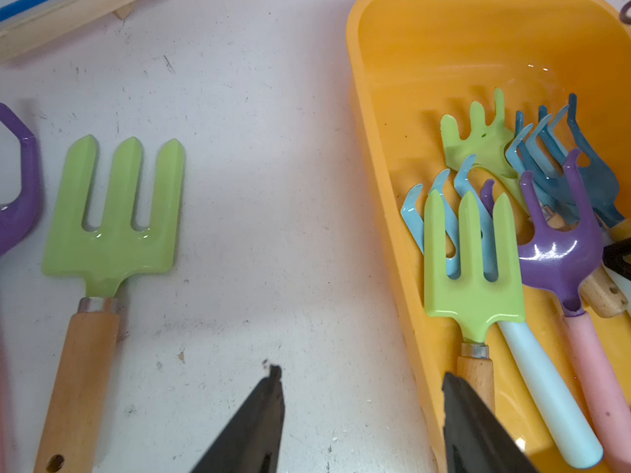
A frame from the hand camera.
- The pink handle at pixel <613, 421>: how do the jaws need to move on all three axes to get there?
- right: 16.9 cm, then down: 12.6 cm, then forward: 7.1 cm
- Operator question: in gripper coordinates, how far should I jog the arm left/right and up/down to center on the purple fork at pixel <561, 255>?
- right: 14.9 cm, then down: 4.8 cm
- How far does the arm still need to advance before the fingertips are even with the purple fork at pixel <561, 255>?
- approx. 13.9 cm
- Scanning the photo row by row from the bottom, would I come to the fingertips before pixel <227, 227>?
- yes
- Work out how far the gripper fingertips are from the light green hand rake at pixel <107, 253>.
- approx. 18.7 cm
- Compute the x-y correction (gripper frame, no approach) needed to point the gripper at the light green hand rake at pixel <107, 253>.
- left: 15.3 cm, then down: 2.3 cm
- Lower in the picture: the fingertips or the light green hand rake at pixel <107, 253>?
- the fingertips
